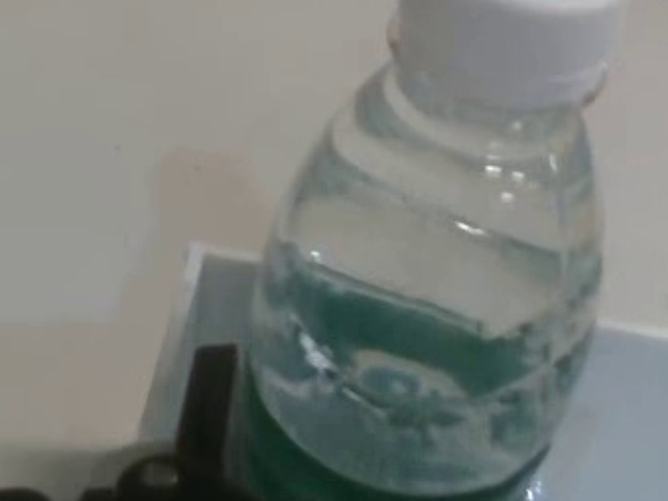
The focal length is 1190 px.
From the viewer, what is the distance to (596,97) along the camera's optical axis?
47.7 cm

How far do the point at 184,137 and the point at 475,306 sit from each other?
24.4 cm

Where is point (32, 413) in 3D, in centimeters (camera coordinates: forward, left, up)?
(32.5, 8.2, -4.4)

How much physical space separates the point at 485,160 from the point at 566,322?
3.5 centimetres

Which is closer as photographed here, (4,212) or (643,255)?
(4,212)

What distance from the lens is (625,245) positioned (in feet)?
1.36

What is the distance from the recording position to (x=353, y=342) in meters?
0.20

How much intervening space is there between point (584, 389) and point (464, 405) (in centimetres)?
9.5

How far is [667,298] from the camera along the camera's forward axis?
40.0cm

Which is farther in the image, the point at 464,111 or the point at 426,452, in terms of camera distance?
the point at 426,452

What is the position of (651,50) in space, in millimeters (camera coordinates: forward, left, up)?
(508, -134, 85)

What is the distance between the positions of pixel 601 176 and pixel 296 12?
14.1cm

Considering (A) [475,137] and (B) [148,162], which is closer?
(A) [475,137]

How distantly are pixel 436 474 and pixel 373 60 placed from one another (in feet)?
0.95

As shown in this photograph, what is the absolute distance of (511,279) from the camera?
0.629 ft

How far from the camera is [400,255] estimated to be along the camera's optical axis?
0.19 m

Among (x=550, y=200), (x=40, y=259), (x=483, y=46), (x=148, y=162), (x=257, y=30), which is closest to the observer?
(x=483, y=46)

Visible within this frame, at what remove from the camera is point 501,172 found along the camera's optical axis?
0.609 ft

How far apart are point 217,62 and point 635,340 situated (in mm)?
231

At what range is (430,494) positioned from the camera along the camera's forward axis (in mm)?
209

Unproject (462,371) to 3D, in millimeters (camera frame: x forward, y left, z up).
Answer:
(195, -20, -19)

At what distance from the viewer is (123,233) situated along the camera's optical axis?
0.38 m

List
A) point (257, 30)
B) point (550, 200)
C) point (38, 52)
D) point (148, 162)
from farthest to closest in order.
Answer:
point (257, 30)
point (38, 52)
point (148, 162)
point (550, 200)
